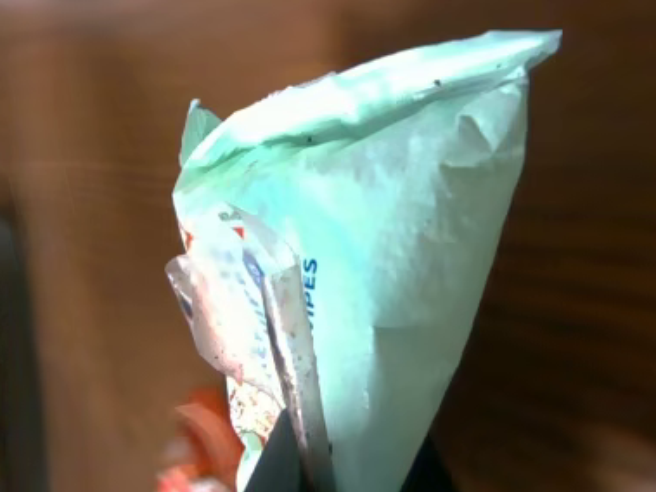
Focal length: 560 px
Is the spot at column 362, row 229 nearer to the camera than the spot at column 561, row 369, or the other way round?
The spot at column 362, row 229.
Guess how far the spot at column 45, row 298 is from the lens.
Approximately 39.8 cm.
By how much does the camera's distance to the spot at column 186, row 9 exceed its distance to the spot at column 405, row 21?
Approximately 7.0 cm.
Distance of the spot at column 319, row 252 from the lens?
Approximately 7.1 cm.
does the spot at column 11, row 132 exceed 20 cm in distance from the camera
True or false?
True.
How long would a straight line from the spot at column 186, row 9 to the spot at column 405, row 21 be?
Approximately 9.9 cm.
